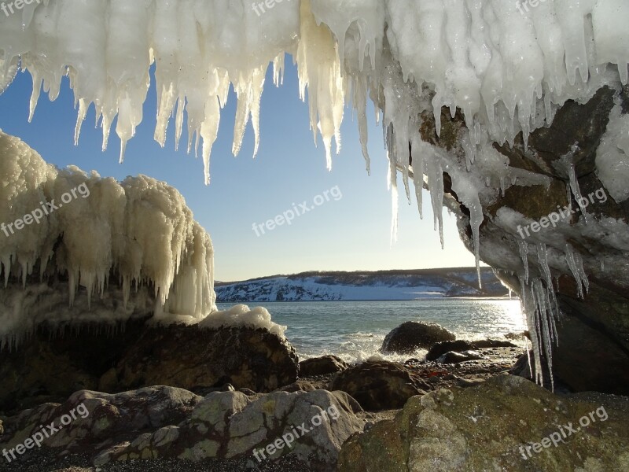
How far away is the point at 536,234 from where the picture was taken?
170 inches

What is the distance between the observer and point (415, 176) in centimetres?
434

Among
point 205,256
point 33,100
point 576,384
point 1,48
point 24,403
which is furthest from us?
point 205,256

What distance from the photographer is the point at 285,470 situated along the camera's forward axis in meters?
4.13

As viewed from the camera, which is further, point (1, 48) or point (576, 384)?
point (576, 384)

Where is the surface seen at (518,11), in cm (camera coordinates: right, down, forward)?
(159, -175, 314)

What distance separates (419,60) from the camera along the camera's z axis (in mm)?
3465

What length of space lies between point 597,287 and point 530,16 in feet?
10.8

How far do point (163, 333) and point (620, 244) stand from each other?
9.69m

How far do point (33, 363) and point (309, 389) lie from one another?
6634mm

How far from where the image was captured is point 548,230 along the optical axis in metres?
4.24

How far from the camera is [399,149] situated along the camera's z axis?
4.18m

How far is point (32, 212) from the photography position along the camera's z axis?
788 cm

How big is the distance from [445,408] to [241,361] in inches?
287

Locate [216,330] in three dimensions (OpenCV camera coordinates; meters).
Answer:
(-2.47, 2.37, 10.17)

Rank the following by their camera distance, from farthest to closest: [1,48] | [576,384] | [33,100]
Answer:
[576,384], [33,100], [1,48]

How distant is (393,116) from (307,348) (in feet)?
68.0

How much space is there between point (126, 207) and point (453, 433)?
345 inches

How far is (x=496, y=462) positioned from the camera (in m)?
2.83

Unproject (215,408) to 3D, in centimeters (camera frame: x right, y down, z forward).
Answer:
(-117, 205, 479)

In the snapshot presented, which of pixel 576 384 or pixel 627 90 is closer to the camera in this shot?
pixel 627 90

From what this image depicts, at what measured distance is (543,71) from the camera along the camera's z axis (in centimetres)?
325

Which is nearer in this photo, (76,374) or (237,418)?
(237,418)
